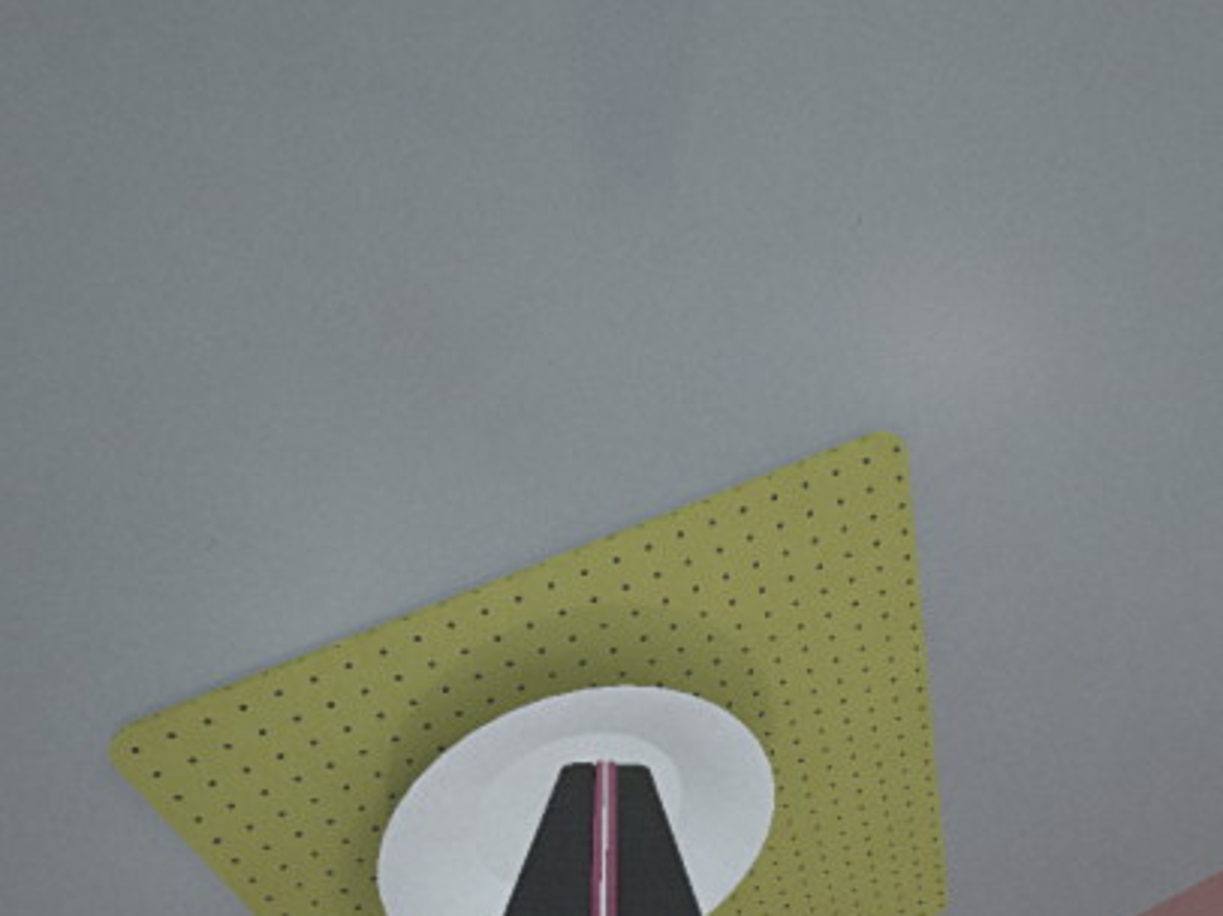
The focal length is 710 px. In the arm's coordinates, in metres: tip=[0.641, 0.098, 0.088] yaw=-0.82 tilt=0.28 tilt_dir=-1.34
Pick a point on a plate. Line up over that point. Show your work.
Plate: at (507, 787)
Going straight down, the gripper lands at: (537, 558)
Error right in the image ≈ -0.014 m
Error up in the image ≈ -0.085 m
Image right, in the arm's axes = (cos(yaw), sin(yaw)) = (cos(-0.82), sin(-0.82)) = (0.682, -0.731)
Image up, in the arm's axes = (-sin(yaw), cos(yaw)) = (0.731, 0.682)
Move = error right × image right + error up × image up = -0.014 × (0.682, -0.731) + (-0.085) × (0.731, 0.682) = (-0.072, -0.048) m
Target = tip + move = (0.641, 0.098) + (-0.072, -0.048) = (0.569, 0.050) m
Length of the move = √((-0.072)² + (-0.048)²) = 0.087 m
Lined up to begin with (within 0.02 m)? 0.087 ≥ 0.02, so no
